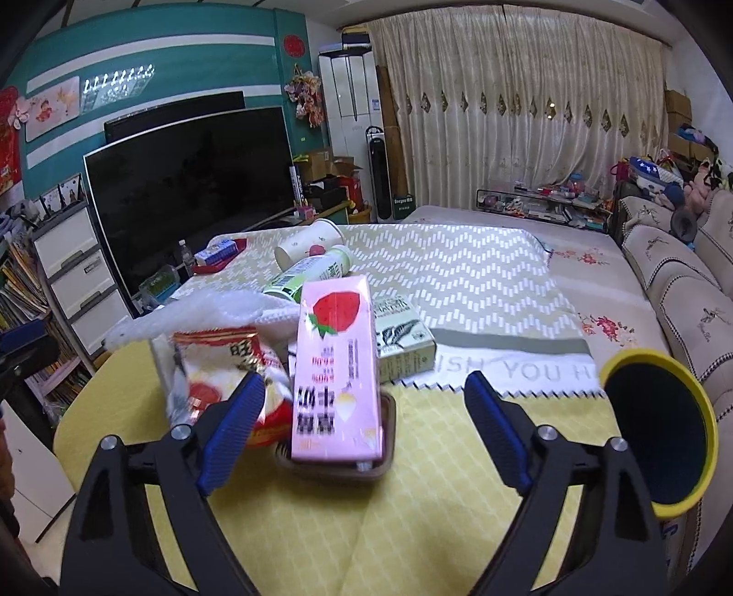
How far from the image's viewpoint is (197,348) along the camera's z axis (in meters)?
0.17

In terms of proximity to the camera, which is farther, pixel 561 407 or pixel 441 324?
pixel 441 324

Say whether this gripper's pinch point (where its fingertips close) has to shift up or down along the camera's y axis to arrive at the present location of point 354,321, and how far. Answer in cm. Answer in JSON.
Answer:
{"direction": "up", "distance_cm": 2.3}

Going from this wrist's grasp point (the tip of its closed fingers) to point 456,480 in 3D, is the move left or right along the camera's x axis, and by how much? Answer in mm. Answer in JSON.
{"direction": "right", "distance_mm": 57}

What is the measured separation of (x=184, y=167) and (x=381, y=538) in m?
1.78

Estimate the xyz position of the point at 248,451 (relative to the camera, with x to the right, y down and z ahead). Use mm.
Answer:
(-86, 113, 177)

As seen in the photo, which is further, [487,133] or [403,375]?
[487,133]

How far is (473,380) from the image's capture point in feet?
0.32

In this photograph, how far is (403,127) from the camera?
7.996 feet

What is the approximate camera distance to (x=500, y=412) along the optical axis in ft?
0.25

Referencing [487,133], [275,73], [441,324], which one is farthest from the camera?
[487,133]

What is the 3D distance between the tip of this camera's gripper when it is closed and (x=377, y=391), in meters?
0.03

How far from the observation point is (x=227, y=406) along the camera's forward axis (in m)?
0.08

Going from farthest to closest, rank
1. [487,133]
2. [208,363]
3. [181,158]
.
[487,133] → [181,158] → [208,363]

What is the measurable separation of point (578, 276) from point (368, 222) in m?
1.75

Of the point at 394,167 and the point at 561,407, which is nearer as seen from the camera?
the point at 561,407

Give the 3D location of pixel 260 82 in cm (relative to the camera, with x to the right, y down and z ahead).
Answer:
(-82.2, -174.1, 163.9)

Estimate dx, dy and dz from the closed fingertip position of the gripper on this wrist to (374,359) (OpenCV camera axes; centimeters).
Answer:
(0.5, -0.2, 3.5)

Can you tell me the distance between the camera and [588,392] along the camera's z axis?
17.1 cm

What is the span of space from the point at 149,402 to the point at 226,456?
0.24 metres

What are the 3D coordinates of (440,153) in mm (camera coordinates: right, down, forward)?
(747, -1443, 2433)

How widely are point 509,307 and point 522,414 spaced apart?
23.5cm

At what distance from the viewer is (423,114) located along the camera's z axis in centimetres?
226.7

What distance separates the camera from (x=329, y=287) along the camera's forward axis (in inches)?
7.68

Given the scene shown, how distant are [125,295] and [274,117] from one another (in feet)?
5.00

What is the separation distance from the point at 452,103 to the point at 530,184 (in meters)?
1.06

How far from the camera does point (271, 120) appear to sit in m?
1.63
